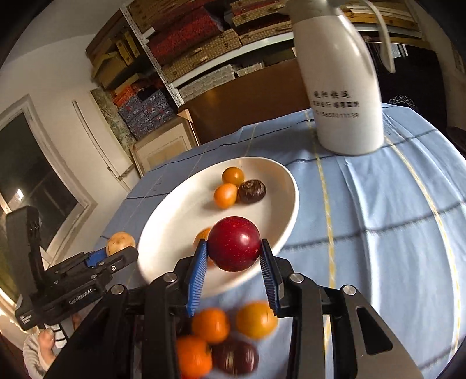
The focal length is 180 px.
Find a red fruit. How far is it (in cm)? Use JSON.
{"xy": [233, 242], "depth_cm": 11.3}
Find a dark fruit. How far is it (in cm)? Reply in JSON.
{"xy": [251, 191], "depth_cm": 25.6}
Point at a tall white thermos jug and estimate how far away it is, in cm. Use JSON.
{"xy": [337, 68], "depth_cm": 17.2}
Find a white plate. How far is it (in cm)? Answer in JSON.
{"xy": [188, 209], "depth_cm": 32.7}
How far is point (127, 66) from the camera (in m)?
0.926
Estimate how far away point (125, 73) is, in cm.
100.5
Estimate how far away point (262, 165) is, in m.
0.290
